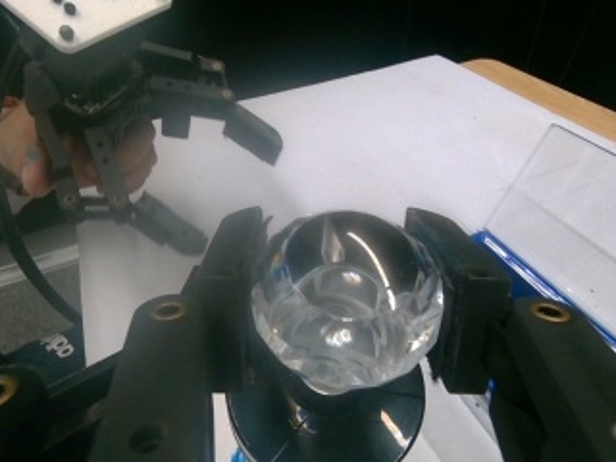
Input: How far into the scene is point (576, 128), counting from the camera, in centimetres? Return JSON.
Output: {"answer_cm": 43.7}
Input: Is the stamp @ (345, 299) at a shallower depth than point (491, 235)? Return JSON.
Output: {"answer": true}
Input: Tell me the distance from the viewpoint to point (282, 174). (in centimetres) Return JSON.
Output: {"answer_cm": 38.9}
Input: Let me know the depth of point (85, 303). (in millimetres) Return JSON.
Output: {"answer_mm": 283}
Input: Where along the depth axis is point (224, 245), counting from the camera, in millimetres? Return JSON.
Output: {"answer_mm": 88}
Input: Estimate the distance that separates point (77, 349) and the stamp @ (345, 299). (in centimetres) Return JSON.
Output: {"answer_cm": 29.9}
